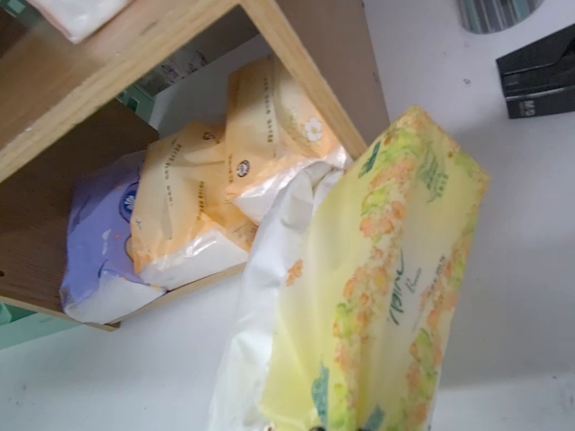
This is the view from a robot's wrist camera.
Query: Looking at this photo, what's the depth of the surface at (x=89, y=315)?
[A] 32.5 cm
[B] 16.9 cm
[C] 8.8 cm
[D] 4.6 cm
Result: A
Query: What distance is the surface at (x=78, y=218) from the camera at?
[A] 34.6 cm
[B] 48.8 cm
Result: A
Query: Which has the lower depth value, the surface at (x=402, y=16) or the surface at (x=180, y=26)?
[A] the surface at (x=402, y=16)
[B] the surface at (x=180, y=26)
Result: B
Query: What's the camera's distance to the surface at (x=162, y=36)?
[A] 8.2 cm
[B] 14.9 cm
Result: B
